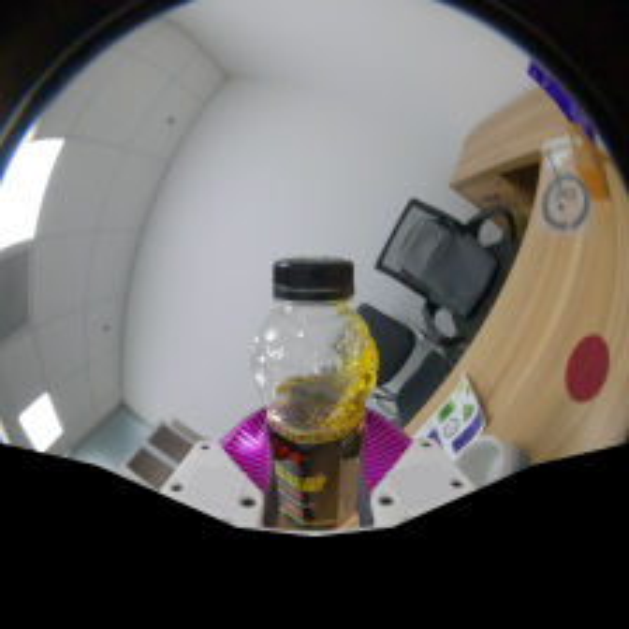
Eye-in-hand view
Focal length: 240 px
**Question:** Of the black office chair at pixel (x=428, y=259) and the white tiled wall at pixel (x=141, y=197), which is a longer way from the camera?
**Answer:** The white tiled wall, by depth.

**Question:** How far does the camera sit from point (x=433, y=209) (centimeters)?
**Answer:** 100.5 centimeters, roughly.

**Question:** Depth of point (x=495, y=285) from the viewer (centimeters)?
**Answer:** Somewhere near 81.8 centimeters.

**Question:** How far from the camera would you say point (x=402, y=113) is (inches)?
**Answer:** The depth is 45.2 inches.

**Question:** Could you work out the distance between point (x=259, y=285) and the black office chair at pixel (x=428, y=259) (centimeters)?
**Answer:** Approximately 105.4 centimeters.

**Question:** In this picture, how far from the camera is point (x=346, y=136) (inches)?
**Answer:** 49.4 inches or so.

